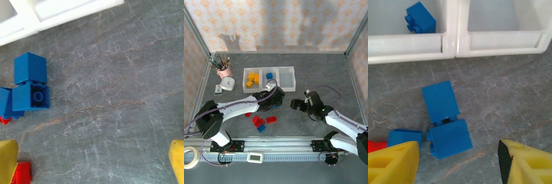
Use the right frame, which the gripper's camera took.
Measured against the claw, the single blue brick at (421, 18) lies left.
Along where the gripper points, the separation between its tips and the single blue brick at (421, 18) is 11.8 centimeters.
